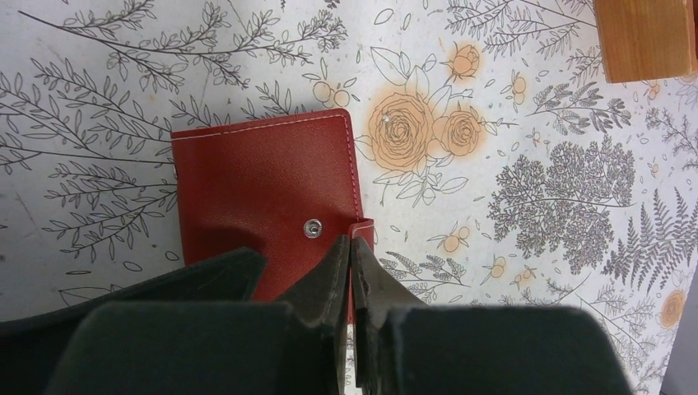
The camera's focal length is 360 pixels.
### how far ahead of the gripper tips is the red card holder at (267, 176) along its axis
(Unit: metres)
0.021 metres ahead.

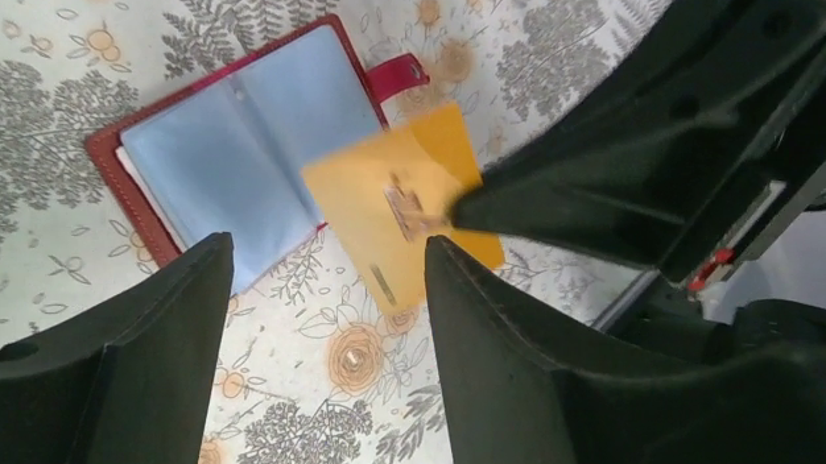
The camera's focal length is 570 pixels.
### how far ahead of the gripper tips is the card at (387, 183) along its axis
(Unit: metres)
0.037 metres ahead.

